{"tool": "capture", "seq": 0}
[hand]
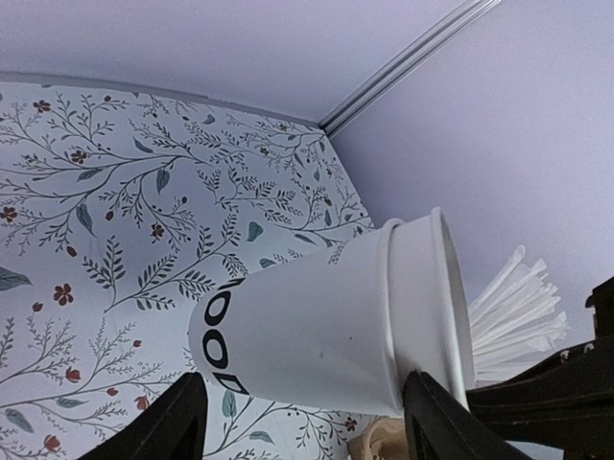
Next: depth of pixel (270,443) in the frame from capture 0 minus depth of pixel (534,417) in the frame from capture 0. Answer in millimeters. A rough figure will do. 172
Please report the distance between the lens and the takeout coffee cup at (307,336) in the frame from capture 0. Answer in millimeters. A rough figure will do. 114
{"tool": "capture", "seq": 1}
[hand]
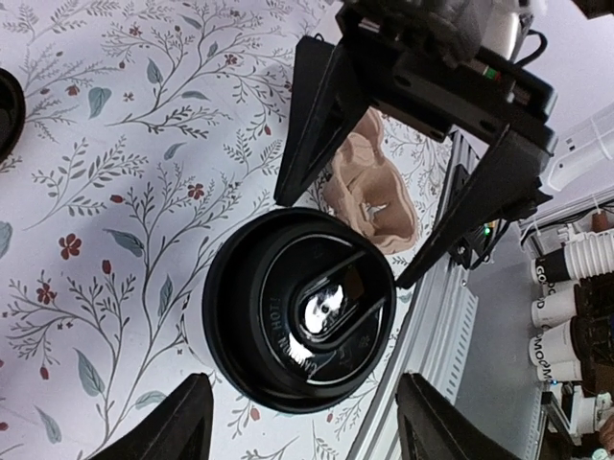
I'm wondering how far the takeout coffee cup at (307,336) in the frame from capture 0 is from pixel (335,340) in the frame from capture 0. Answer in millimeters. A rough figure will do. 12
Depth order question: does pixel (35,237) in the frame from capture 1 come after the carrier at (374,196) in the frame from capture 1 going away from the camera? No.
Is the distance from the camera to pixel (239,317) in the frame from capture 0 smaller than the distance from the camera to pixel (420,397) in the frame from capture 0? No.
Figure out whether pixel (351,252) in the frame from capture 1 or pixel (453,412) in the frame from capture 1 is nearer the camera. pixel (453,412) in the frame from capture 1
